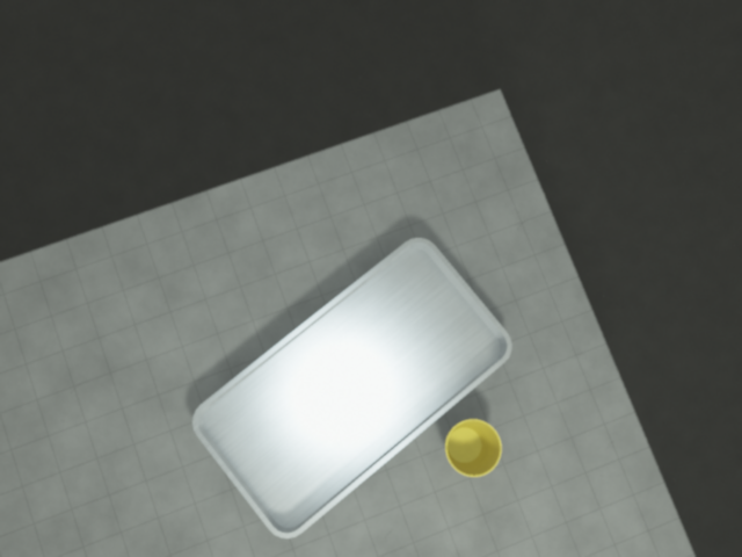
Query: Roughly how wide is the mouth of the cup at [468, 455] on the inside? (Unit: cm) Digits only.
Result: 5.4
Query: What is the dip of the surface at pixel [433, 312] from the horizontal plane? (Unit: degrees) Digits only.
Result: 0
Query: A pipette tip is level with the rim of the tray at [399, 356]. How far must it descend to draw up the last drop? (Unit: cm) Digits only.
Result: 3.3
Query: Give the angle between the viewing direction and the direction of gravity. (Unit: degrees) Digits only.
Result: 9
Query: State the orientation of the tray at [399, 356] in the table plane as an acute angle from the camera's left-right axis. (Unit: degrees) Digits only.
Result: 39
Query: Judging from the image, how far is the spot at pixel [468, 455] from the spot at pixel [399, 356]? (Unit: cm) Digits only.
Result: 13.0
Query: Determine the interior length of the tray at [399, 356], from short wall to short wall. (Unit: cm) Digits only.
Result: 30.9
